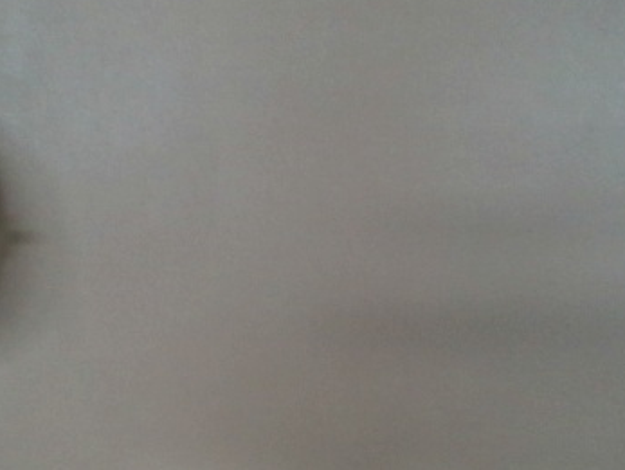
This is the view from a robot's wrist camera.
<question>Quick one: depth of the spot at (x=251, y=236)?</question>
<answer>approximately 63cm</answer>
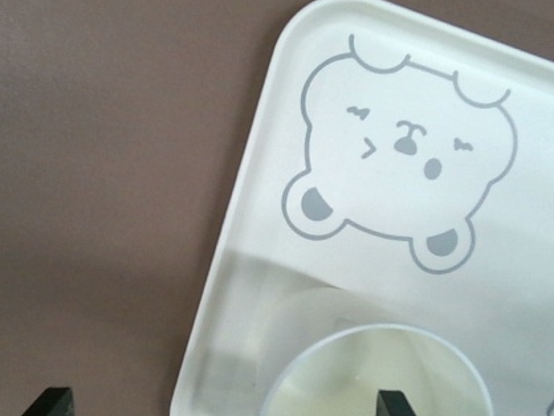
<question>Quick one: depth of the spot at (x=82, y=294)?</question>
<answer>approximately 22cm</answer>
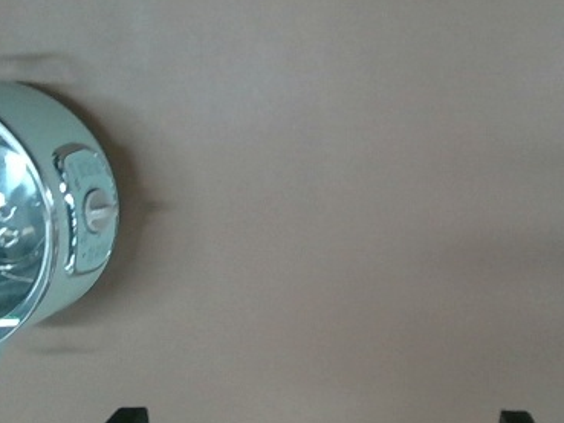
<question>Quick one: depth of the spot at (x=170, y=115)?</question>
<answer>approximately 63cm</answer>
